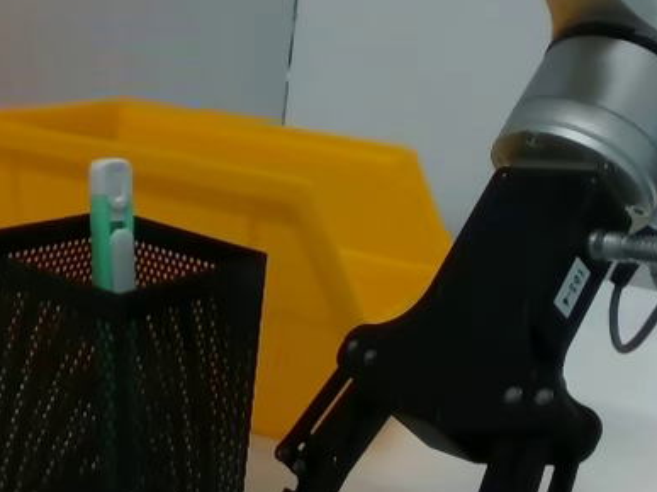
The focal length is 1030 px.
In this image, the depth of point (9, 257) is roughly 33.7 centimeters.
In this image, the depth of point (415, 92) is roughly 90.7 centimeters.
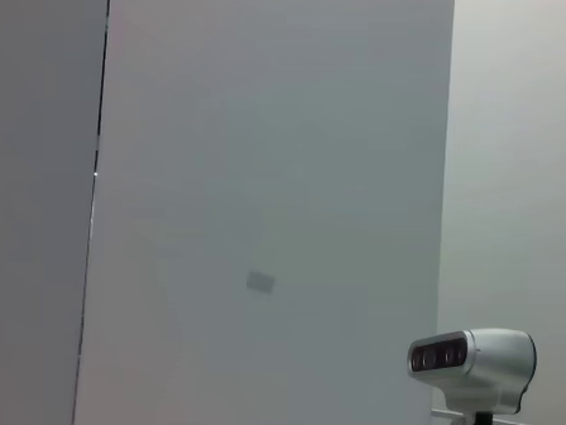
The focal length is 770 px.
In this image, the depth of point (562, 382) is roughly 226.3 centimeters.
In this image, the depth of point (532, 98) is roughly 214.6 centimeters.
